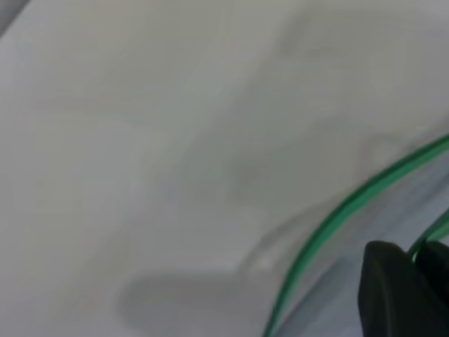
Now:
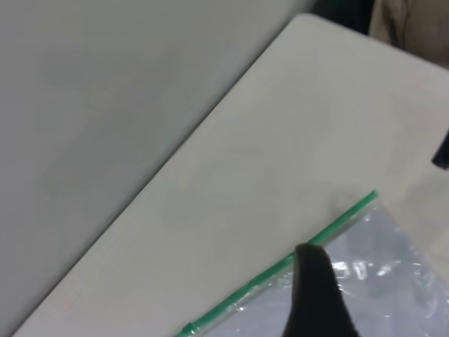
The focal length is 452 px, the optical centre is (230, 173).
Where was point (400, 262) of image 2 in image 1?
out of view
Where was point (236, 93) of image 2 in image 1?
out of view
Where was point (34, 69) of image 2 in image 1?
out of view
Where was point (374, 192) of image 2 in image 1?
out of view
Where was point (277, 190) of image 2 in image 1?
out of view
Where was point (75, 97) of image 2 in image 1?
out of view
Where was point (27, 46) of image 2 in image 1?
out of view
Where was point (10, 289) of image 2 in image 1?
out of view
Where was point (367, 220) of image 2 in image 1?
out of view
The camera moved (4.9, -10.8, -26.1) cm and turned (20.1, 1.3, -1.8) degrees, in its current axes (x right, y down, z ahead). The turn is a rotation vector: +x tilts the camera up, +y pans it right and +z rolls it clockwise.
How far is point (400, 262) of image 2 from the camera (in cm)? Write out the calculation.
Match in image 1: out of view, so can't triangulate
Depth by eye ≈ 52.2 cm
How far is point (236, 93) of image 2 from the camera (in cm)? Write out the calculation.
Match in image 1: out of view, so can't triangulate
Depth by eye ≈ 67.1 cm
